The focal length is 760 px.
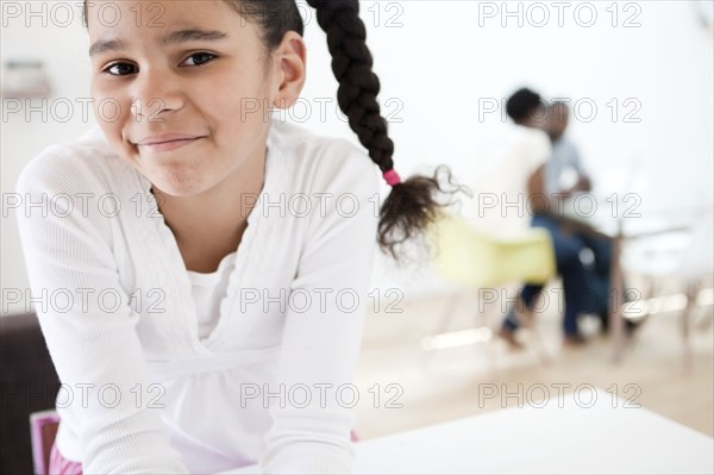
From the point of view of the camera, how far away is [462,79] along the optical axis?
390 cm

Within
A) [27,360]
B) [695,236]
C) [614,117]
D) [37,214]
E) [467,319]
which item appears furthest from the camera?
[614,117]

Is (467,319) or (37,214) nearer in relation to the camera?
(37,214)

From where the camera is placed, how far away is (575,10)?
165 inches

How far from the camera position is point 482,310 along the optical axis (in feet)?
11.4

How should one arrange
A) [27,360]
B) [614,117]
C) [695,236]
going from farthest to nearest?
[614,117] > [695,236] > [27,360]

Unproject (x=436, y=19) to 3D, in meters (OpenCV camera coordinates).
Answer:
(0.39, -1.07, 3.72)

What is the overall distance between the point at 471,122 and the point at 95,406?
3345mm

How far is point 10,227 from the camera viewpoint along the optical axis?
2.82m

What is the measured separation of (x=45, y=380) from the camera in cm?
131

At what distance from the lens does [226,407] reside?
3.33 feet

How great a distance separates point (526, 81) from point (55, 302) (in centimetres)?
362

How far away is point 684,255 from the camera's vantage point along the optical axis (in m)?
2.92

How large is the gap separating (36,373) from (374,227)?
0.70 m

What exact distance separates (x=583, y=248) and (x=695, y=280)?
634 mm

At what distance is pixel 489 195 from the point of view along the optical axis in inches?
110

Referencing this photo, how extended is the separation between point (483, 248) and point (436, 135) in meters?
1.09

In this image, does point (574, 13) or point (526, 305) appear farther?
point (574, 13)

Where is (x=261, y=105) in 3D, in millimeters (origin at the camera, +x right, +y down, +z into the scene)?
(-109, -150, 861)

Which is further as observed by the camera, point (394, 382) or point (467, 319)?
point (467, 319)

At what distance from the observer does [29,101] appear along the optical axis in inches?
109

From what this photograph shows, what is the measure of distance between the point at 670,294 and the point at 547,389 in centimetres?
157

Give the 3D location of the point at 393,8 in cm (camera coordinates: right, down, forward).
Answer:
(17, -109, 359)
